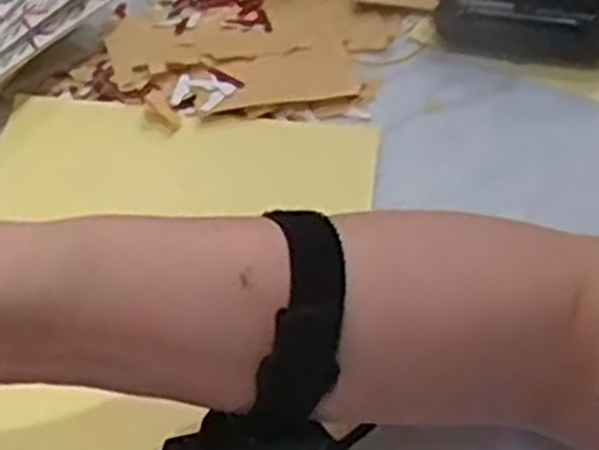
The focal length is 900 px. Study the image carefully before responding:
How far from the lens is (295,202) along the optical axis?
0.545m

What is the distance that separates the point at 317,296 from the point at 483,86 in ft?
0.946

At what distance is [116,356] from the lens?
0.938 feet

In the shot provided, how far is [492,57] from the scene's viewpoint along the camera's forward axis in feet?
1.856

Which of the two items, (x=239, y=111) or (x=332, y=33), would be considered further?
(x=332, y=33)

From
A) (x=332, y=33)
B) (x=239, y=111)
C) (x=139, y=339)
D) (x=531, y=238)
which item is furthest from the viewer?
(x=332, y=33)

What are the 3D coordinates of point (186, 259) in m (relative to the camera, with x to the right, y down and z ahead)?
(-0.037, 0.011, 0.294)

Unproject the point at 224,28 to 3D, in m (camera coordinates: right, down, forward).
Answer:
(-0.048, -0.125, 0.572)

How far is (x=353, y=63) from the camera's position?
0.557m

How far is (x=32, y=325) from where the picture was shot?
26.6 centimetres

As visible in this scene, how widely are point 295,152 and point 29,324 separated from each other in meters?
0.276

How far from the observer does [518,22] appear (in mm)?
574

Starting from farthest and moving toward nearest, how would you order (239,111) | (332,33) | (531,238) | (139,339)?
(332,33) → (239,111) → (531,238) → (139,339)

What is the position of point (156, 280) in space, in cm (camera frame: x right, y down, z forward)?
(-4.6, 1.8, 28.8)

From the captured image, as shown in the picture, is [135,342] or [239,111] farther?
[239,111]

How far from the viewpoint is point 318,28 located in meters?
0.570

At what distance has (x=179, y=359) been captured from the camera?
29.1cm

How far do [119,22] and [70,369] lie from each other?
0.325m

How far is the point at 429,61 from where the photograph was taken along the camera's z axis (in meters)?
0.558

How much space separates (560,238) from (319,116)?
20.9cm

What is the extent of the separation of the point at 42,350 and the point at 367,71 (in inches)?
12.89

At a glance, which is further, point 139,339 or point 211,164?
point 211,164

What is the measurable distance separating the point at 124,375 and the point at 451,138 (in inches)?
11.22
